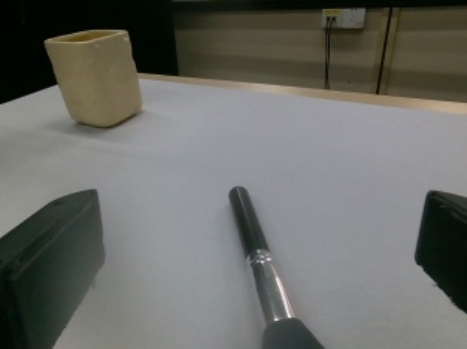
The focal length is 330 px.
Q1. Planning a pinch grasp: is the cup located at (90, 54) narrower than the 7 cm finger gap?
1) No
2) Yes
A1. 1

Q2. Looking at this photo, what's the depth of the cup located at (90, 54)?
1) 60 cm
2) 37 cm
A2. 2

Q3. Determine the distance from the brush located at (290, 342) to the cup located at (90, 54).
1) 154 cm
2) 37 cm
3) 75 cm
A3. 2

